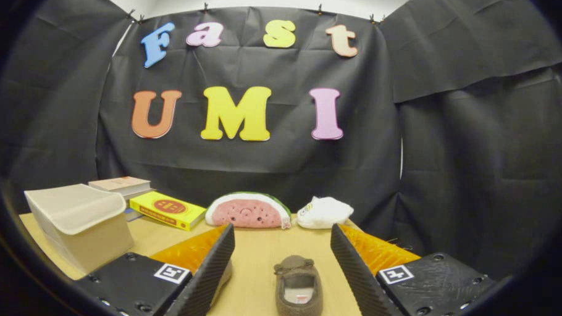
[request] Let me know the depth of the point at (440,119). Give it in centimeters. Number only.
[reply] 66.5
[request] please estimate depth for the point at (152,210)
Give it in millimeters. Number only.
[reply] 574
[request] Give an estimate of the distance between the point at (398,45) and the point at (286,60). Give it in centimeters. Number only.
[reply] 69.9
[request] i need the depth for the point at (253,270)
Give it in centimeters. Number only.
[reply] 41.1
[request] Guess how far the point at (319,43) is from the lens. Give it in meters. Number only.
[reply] 0.984
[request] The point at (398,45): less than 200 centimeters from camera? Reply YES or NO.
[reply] YES
